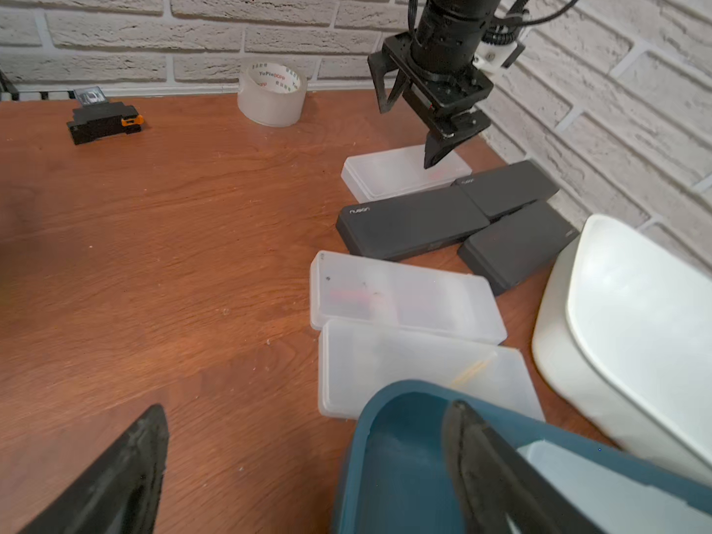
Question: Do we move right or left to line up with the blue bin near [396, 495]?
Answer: Right, judging by the image.

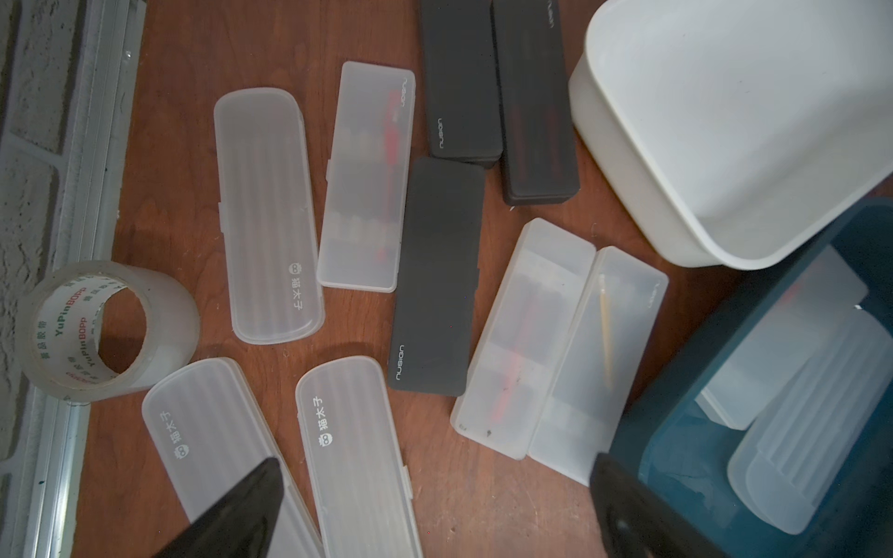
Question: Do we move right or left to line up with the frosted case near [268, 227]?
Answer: Left, judging by the image.

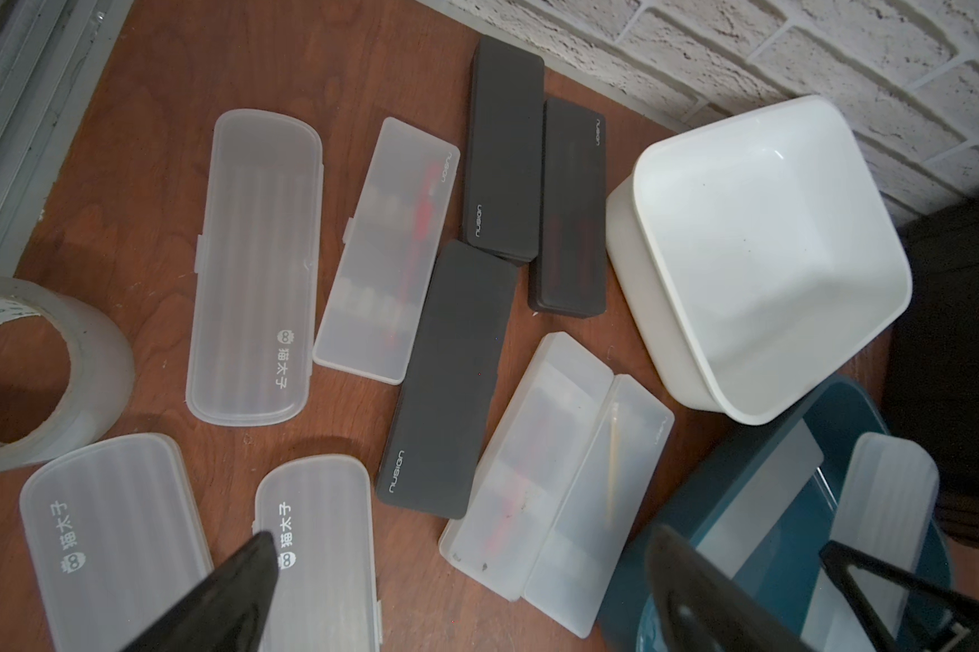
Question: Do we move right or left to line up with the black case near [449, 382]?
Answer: Left, judging by the image.

